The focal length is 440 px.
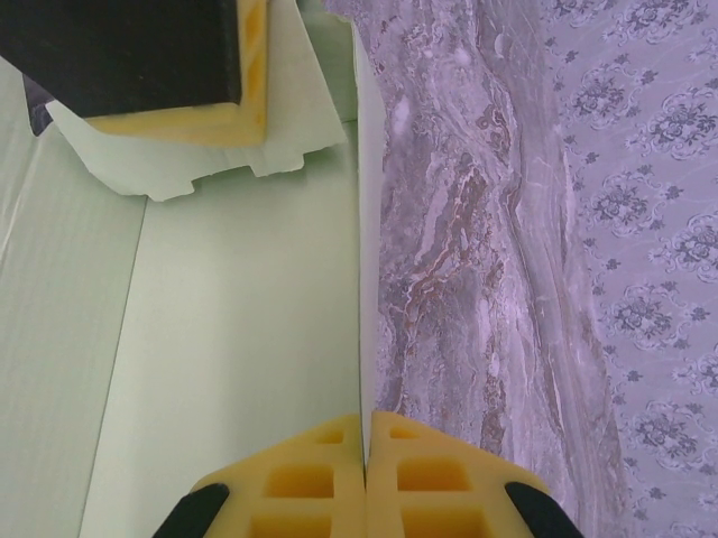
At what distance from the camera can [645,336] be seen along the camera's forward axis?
17.07 inches

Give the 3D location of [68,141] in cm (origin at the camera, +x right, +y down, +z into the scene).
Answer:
(-9.1, -4.0, 13.5)

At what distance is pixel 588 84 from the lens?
46.3 centimetres

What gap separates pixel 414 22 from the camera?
323 millimetres

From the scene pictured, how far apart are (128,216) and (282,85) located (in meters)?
0.082

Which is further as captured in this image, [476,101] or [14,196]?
[476,101]

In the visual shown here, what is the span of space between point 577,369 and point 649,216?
17.0 cm

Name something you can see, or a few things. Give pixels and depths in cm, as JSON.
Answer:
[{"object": "patterned wall", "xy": [640, 223], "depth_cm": 43.4}]

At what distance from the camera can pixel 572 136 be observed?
478 millimetres

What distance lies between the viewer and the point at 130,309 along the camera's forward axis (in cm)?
15.6

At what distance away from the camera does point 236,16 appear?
7.7cm

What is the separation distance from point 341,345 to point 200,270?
0.192 ft

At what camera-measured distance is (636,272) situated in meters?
0.437

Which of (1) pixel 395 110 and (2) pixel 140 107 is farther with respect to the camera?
(1) pixel 395 110

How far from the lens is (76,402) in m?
0.143

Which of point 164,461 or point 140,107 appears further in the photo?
point 164,461

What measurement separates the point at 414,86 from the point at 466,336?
7.07 inches

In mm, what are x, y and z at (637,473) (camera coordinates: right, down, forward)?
(284, 209, 443)
